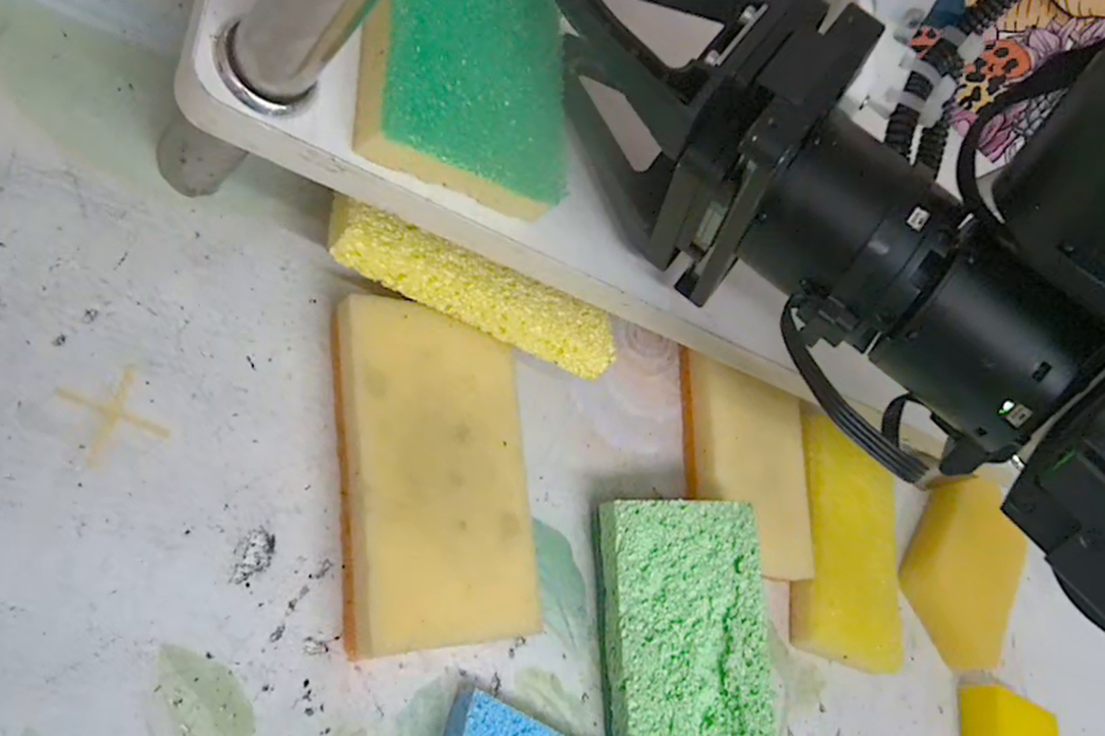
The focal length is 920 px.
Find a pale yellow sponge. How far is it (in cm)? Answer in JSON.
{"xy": [377, 246], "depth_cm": 31.9}
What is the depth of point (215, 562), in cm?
28.8
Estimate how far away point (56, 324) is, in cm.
27.7
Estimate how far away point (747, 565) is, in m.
0.398
